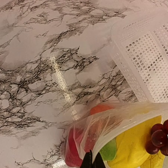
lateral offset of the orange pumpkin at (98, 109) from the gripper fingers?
14 millimeters to the right.

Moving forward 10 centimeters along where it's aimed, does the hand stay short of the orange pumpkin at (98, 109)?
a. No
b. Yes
b. Yes

